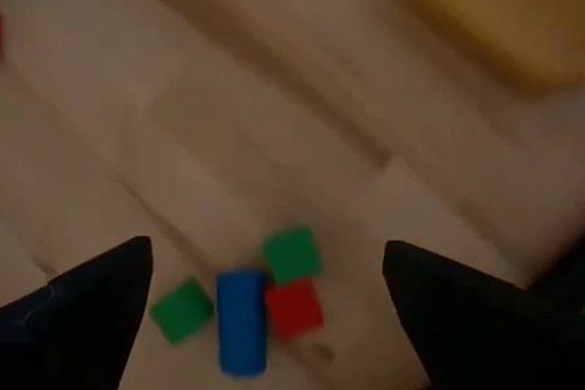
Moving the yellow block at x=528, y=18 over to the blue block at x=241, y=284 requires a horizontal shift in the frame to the left.
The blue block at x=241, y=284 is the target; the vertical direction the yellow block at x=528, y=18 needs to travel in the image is down.
